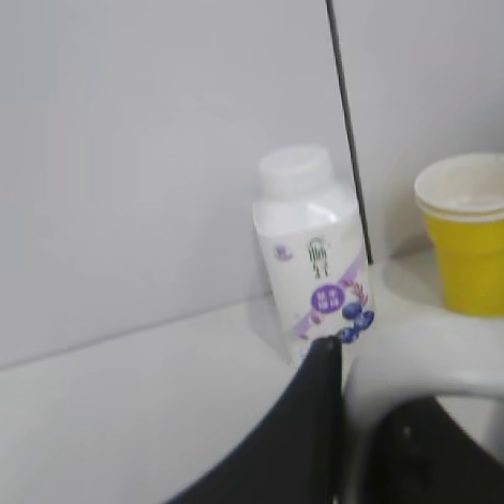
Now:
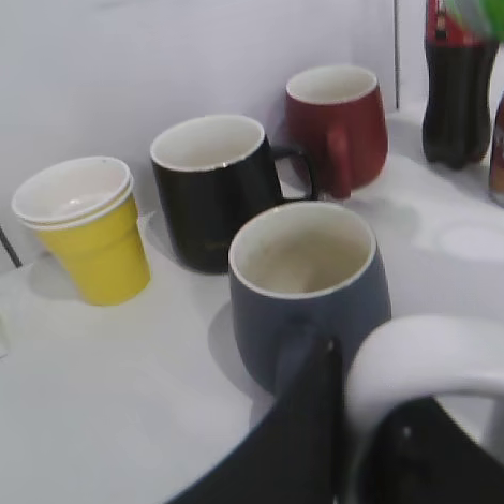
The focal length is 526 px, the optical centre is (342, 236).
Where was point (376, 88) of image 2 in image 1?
out of view
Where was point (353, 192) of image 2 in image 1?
out of view
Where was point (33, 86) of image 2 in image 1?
[432, 81]
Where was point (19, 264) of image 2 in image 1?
[371, 261]
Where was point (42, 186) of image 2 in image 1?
[435, 179]
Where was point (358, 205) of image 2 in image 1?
out of view
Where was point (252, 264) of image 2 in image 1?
out of view
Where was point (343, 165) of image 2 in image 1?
out of view
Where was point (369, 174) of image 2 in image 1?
out of view
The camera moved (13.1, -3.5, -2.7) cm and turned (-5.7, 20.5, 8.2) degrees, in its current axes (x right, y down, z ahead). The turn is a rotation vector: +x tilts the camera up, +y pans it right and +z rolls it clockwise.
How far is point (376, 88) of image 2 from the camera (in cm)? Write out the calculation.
Same point in image 1: out of view, so can't triangulate
Depth by eye ≈ 43.5 cm
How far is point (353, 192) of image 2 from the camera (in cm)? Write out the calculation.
Same point in image 1: out of view, so can't triangulate
Depth by eye ≈ 46.0 cm
